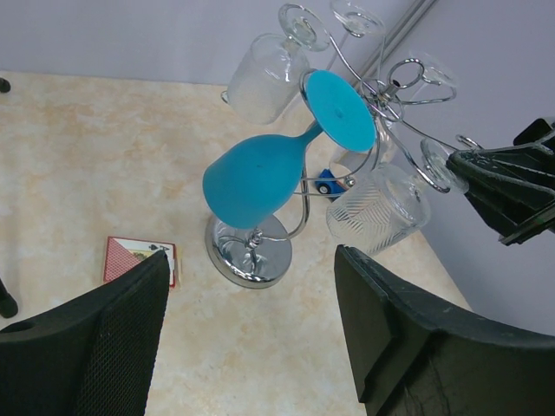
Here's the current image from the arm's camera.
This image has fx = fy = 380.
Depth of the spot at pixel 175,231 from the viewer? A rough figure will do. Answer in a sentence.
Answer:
In camera coordinates, the spot at pixel 175,231 has a depth of 55cm.
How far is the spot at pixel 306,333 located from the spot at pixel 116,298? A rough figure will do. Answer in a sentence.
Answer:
Taking depth into account, the spot at pixel 306,333 and the spot at pixel 116,298 are 51cm apart.
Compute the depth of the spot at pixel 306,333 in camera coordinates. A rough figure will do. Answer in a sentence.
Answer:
In this image, the depth of the spot at pixel 306,333 is roughly 57cm.
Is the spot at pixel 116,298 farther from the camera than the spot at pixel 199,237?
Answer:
no
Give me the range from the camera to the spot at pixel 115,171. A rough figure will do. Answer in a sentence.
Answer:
The spot at pixel 115,171 appears at a camera distance of 56cm.
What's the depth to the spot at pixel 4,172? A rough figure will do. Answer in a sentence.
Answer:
The spot at pixel 4,172 has a depth from the camera of 47cm.
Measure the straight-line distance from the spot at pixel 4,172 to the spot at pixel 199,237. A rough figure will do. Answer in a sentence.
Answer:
The distance of the spot at pixel 4,172 from the spot at pixel 199,237 is about 28cm.
